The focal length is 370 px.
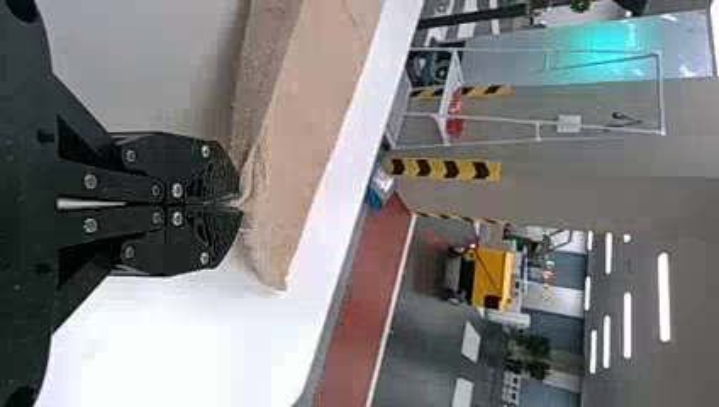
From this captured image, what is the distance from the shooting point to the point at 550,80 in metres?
2.391

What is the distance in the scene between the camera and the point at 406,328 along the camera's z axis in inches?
136.95

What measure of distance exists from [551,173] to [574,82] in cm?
68.7

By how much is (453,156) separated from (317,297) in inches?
79.40

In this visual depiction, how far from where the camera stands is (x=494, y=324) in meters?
9.660

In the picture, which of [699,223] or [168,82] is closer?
[168,82]

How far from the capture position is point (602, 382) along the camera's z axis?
27.521 feet

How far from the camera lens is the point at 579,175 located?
80.85 inches

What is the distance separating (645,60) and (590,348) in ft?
33.854

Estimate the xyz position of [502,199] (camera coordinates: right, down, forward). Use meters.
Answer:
(0.942, -0.019, 2.514)

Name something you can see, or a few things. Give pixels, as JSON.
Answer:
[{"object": "towel", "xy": [304, 128]}]

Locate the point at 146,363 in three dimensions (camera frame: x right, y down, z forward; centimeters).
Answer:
(-18.9, 14.0, 31.6)

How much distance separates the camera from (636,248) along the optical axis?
6.985m

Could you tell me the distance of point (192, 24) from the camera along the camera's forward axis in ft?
1.091

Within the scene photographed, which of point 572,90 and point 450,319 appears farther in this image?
point 450,319

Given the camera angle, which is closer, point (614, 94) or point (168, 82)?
point (168, 82)

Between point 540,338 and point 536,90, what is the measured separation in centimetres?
1190.5

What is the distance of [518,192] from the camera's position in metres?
2.382
